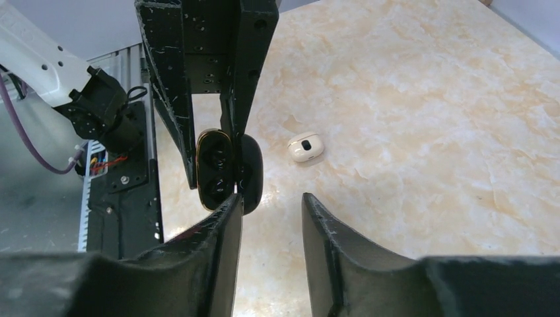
Prompt: Check whether the whitish closed case at [306, 146] sits less than 600 millimeters away from the jaw tips. Yes or no?
Response: Yes.

